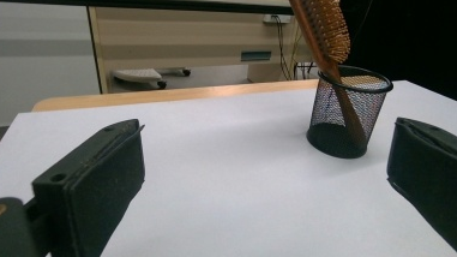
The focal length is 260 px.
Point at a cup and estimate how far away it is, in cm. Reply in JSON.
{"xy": [349, 100], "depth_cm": 30.1}
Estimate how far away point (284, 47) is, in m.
1.702
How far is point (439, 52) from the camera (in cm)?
125.4
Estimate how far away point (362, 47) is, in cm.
145.7
